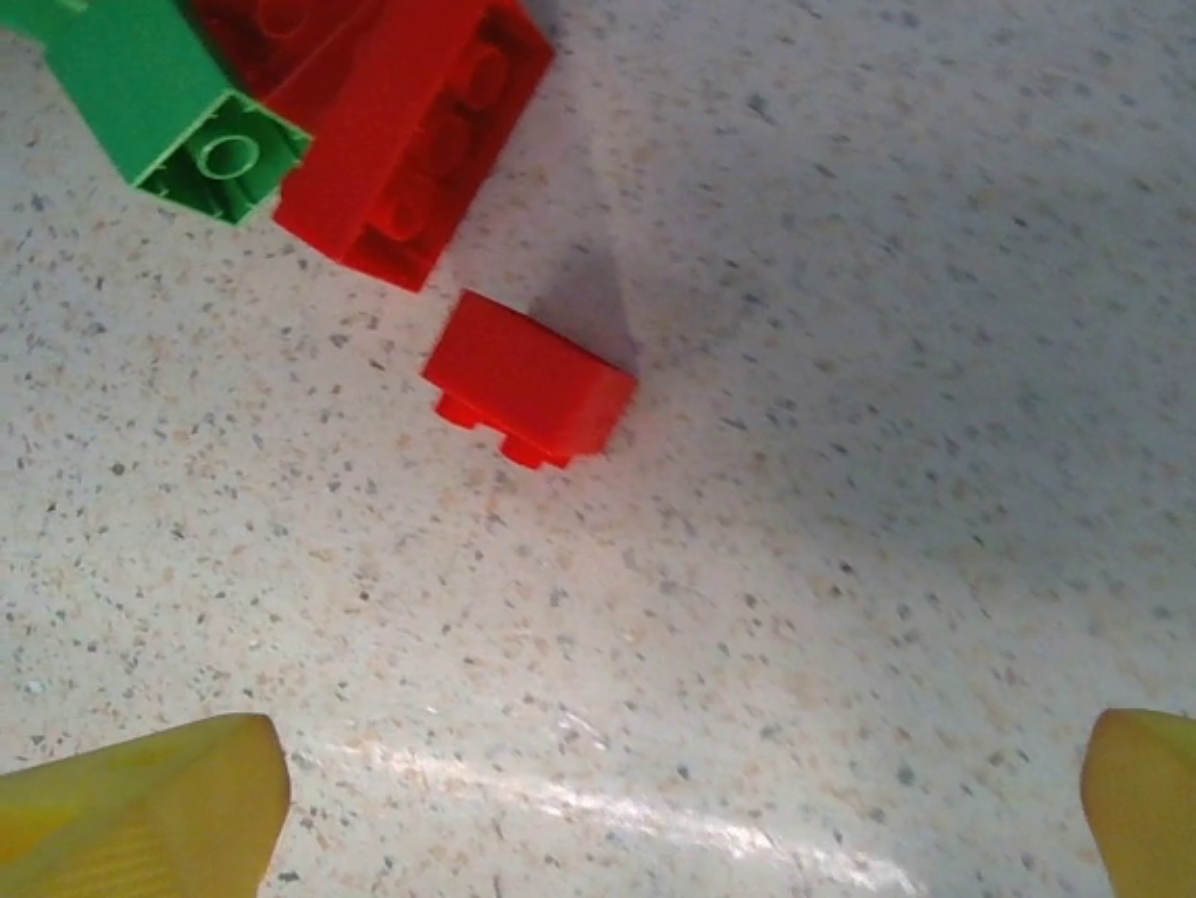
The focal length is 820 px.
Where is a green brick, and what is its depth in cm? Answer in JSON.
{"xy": [163, 109], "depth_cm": 16.8}
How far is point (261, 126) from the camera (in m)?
0.18
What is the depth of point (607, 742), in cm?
18.0
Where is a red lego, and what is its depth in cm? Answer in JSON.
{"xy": [515, 380], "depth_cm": 15.2}
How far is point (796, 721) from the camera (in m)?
0.17
